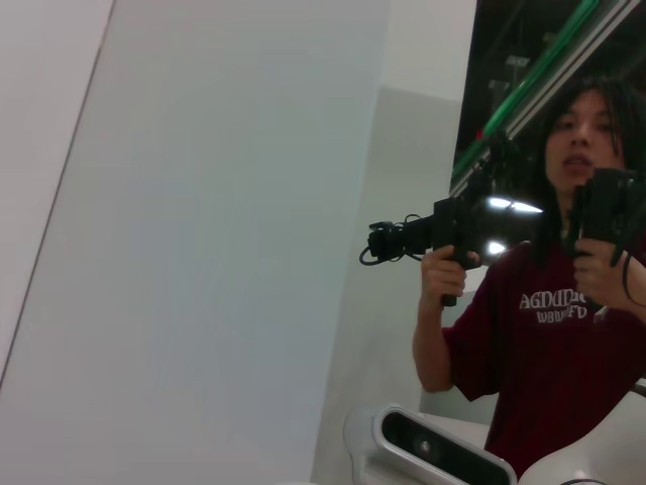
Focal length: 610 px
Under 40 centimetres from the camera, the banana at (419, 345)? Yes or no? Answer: Not visible.
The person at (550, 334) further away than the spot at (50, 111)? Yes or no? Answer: Yes.
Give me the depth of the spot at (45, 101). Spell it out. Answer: Sixty-nine centimetres.
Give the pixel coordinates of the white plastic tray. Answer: White plastic tray not visible.
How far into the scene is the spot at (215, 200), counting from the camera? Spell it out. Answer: Seventy-nine centimetres.
